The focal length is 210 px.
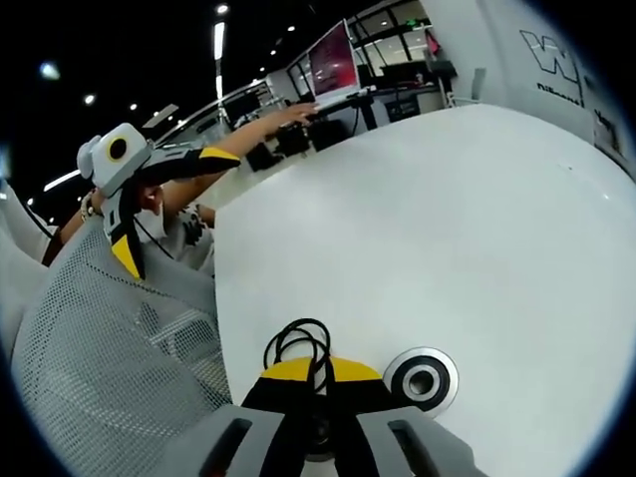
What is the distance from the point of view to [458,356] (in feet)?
0.300

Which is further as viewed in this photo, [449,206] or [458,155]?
[458,155]

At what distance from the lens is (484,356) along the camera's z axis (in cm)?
8.2

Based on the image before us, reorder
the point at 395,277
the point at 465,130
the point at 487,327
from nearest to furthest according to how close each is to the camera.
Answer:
1. the point at 487,327
2. the point at 395,277
3. the point at 465,130

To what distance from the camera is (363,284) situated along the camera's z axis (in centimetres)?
16.1

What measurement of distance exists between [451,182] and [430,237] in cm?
11.1

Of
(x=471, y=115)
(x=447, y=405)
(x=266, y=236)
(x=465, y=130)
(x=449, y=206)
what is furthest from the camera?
(x=471, y=115)

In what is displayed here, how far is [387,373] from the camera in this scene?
0.089m

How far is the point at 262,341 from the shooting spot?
0.150 meters

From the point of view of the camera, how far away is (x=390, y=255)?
17.3 cm

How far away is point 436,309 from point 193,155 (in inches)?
10.11

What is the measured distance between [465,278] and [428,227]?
0.068 meters

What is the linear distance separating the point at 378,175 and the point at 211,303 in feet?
0.940

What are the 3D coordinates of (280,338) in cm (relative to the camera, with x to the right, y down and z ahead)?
(-2.9, 7.6, 14.5)

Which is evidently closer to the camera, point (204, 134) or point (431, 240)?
point (431, 240)

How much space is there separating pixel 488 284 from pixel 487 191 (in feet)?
0.456

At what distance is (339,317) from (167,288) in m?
0.192

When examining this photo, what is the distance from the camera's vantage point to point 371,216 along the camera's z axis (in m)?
0.224

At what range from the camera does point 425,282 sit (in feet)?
0.462

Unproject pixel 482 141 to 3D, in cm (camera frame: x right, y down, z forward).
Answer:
(32.9, -20.5, 29.4)

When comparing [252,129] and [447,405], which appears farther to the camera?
[252,129]

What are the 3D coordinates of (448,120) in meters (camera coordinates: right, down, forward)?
(0.366, -0.345, 0.447)

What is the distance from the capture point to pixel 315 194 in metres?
0.311
